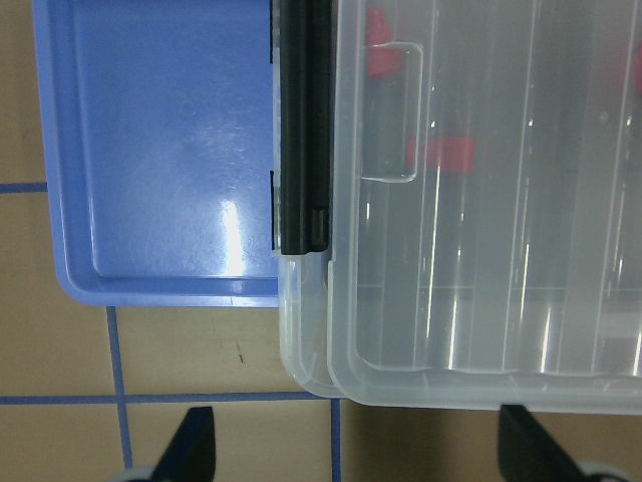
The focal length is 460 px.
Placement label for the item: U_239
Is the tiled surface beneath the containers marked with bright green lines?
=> No, the lines between the tiles are blue.
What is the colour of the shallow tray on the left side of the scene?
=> Blue.
What distance separates the black latch bar at x=303, y=121 from the camera, in cm?
=> 29.4
Does the camera see the box at x=302, y=321 at a greater distance than the surface at x=216, y=225?
=> No.
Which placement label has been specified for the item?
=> U_239.
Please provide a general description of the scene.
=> A shallow tray and a translucent plastic container with a black latch bar rest side by side on a tan tiled surface. Some red items are faintly visible through the container. Dark gripper fingers appear at the lower edge of the view.
